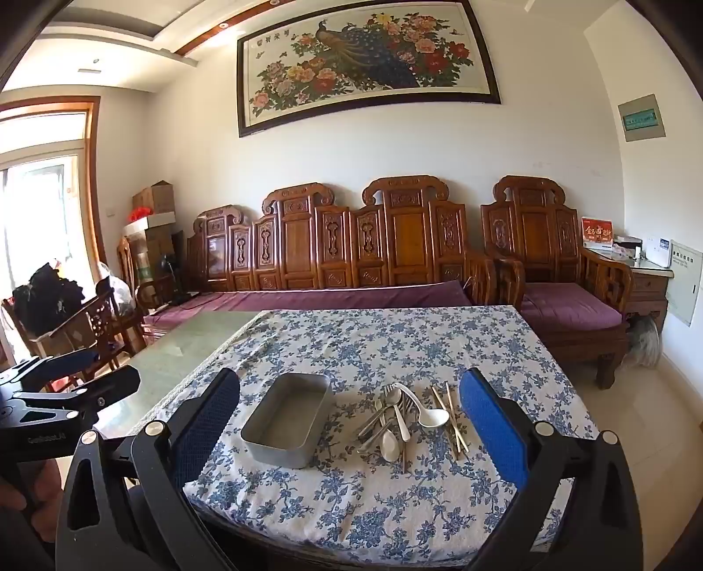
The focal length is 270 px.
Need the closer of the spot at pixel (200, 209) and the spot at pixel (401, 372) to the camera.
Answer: spot at pixel (401, 372)
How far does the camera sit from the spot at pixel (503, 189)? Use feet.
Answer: 4.4
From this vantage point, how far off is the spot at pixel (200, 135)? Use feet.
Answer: 5.6
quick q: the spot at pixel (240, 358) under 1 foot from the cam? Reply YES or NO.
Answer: NO.
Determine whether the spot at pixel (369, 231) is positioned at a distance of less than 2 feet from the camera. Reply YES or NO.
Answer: NO.
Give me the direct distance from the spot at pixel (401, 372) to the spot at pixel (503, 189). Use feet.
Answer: 4.5
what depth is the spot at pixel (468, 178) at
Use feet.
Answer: 4.7
